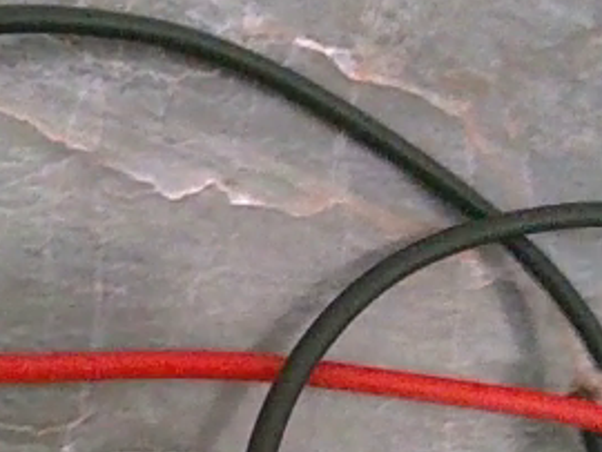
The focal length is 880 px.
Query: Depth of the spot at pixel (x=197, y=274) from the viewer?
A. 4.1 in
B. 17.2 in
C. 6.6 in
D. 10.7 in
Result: A
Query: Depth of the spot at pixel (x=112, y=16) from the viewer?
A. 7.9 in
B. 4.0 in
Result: B
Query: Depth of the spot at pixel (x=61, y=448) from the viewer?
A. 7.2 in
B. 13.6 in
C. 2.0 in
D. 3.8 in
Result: D
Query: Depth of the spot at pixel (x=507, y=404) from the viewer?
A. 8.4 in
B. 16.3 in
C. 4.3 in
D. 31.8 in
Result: C
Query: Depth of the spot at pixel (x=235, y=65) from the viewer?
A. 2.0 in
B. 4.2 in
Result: B
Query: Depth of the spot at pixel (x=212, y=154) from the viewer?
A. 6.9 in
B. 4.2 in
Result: B
